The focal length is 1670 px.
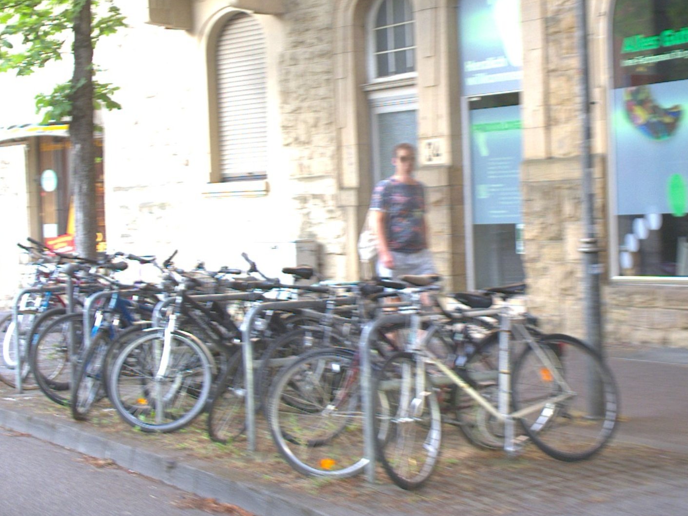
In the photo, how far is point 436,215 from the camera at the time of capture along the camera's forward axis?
14374 mm

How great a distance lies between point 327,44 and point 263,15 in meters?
1.37

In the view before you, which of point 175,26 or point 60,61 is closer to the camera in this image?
point 60,61

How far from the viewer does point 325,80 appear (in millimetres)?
18738

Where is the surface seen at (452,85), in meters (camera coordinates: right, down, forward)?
(1.09, -1.74, 16.94)

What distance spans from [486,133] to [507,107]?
1.55 ft

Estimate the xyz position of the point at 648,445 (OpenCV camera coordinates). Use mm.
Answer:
(1782, 1087, 9837)

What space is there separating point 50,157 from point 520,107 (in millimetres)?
8133

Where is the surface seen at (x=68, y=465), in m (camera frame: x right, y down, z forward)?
(-1.76, 1.32, 10.65)

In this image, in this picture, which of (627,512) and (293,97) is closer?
(627,512)

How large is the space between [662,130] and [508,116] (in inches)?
92.3

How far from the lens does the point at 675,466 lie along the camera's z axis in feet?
29.1

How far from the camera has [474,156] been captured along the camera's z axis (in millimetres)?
16927

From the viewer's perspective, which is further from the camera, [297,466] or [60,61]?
[60,61]

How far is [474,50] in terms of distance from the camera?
16902mm

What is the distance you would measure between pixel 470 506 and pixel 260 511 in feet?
3.77

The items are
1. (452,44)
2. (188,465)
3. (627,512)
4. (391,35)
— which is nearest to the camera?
(627,512)

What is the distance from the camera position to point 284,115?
19.4 metres

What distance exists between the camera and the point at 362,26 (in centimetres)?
1820

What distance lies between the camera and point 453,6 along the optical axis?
55.3 ft

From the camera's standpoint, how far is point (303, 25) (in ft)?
62.4

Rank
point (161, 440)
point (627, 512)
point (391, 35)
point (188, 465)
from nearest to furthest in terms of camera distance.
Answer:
point (627, 512)
point (188, 465)
point (161, 440)
point (391, 35)

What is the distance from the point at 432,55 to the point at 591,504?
9572 mm
